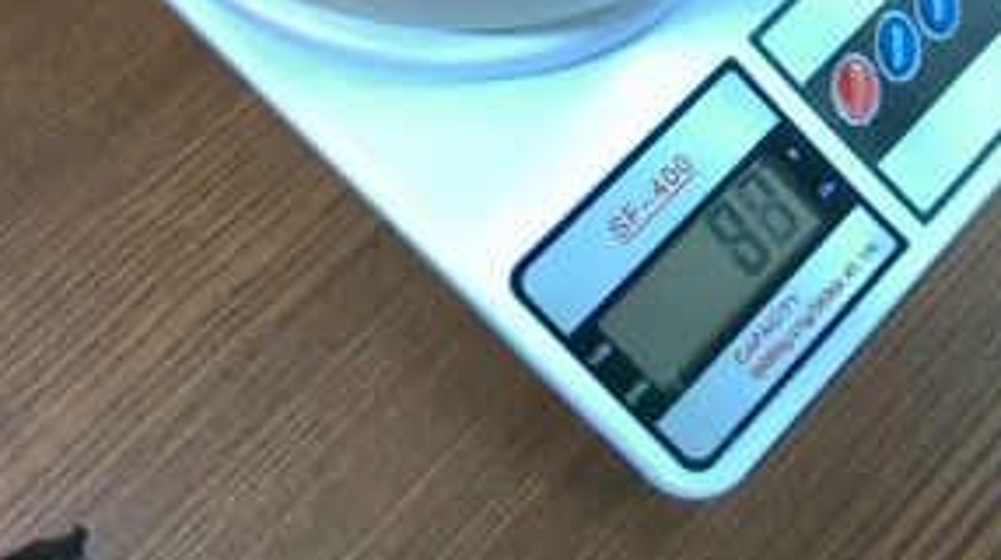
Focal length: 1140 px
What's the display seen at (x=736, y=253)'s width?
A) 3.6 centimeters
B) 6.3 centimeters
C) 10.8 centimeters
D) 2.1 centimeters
D) 2.1 centimeters
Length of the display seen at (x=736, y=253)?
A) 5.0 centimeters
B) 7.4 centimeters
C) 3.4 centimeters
A) 5.0 centimeters
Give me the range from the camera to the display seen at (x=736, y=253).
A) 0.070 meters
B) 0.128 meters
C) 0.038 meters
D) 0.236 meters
D) 0.236 meters
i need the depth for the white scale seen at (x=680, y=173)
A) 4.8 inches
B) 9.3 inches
B) 9.3 inches
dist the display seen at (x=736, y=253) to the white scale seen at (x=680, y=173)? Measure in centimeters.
2.0 centimeters
